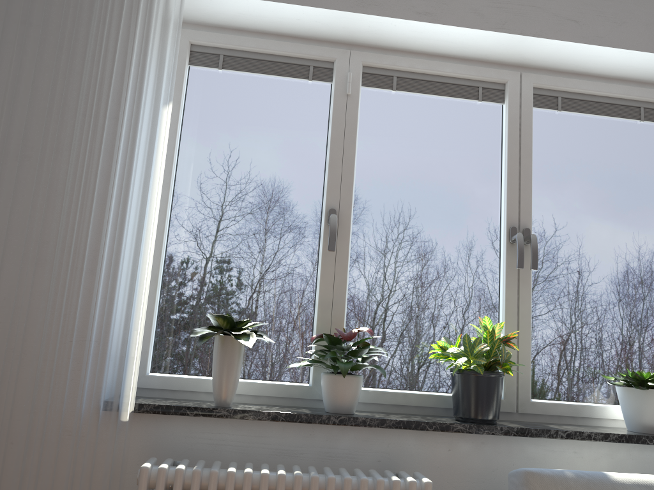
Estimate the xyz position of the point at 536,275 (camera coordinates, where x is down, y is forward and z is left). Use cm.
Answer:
(9, 237, -88)

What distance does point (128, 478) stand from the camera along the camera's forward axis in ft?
5.96

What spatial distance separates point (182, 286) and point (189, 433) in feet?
1.91

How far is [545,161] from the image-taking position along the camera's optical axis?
2461 millimetres

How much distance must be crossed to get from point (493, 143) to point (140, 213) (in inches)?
58.8

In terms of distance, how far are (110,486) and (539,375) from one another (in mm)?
1639

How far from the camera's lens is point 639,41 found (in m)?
2.32

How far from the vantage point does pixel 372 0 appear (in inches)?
87.2

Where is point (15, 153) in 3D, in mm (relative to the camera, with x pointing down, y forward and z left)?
(-339, 1891, 1042)

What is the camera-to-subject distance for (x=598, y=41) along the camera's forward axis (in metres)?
2.30

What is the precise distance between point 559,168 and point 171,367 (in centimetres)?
182

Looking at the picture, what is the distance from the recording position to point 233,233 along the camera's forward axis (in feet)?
7.38

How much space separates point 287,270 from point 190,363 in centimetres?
51

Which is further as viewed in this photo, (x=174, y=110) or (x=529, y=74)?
(x=529, y=74)

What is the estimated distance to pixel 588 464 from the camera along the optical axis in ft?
6.55

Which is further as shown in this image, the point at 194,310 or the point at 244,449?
the point at 194,310

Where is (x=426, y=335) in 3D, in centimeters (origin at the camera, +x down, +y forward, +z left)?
(32, 227, -40)

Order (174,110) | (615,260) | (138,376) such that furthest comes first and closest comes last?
(615,260)
(174,110)
(138,376)

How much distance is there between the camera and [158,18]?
6.58 feet

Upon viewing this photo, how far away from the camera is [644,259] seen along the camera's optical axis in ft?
7.99

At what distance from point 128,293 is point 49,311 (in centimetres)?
25

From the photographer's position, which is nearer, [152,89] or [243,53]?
[152,89]

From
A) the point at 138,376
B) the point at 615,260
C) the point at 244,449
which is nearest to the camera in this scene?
the point at 244,449
